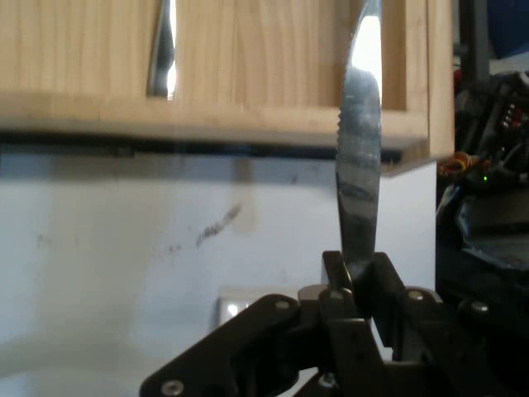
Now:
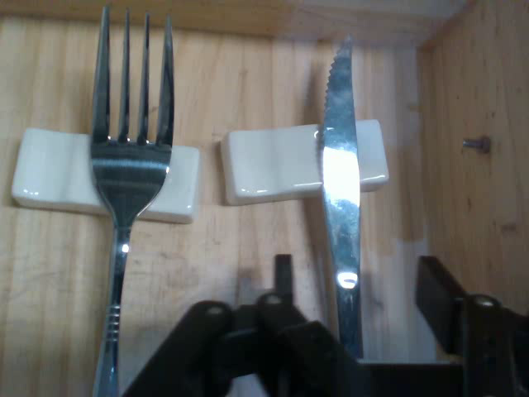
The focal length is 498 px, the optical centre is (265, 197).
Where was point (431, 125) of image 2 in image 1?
out of view
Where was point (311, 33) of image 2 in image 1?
out of view
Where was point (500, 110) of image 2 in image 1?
out of view
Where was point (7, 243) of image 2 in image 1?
out of view
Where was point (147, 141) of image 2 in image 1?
out of view
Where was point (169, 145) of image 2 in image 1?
out of view
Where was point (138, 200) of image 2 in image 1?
out of view
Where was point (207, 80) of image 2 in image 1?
out of view
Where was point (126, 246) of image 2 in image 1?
out of view
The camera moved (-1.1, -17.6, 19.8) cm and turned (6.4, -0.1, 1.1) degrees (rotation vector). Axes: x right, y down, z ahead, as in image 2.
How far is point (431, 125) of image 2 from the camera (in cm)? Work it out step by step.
Same point in image 1: out of view, so can't triangulate
Depth ≈ 25.3 cm
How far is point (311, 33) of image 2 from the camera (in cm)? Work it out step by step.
Same point in image 1: out of view, so can't triangulate
Depth ≈ 25.0 cm
